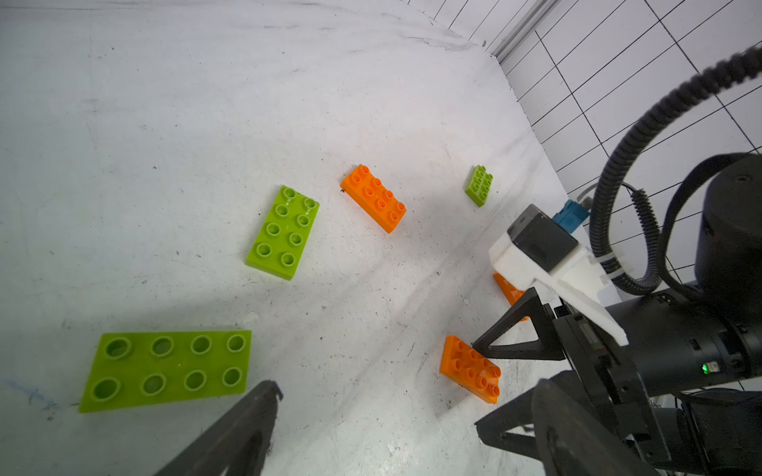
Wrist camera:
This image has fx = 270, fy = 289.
In a horizontally flipped copy of this photo, is the lime-green studded plastic brick at pixel x=149, y=367 to the left or right of the lime-green studded blade brick at pixel x=477, y=190? Format: JSON
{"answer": "right"}
Suppose the picture is shown in a mirror. Does the lime-green studded plastic brick at pixel x=149, y=367 then appear on the left? Format: JSON
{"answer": "no"}
In a camera coordinate system whose z axis points into the scene, would the lime-green studded blade brick at pixel x=477, y=190 sit at a higher z than the lime-green studded plastic brick at pixel x=149, y=367? Format: JSON
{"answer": "yes"}
When rendering a z-buffer whose values increase with distance from the camera, which has the larger value, the orange brick at pixel x=466, y=367 or the lime-green studded blade brick at pixel x=477, y=190? Format: JSON
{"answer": "the lime-green studded blade brick"}
If the rule is 'grab the lime-green studded plastic brick at pixel x=149, y=367 unless it is closer to the camera than the orange brick at pixel x=466, y=367', should the lime-green studded plastic brick at pixel x=149, y=367 be grabbed? Format: JSON
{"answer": "no"}
If the items were numbered upward starting from the bottom of the picture, which of the orange brick at pixel x=466, y=367 or the lime-green studded blade brick at pixel x=477, y=190 gets the larger number? Format: JSON
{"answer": "the lime-green studded blade brick"}
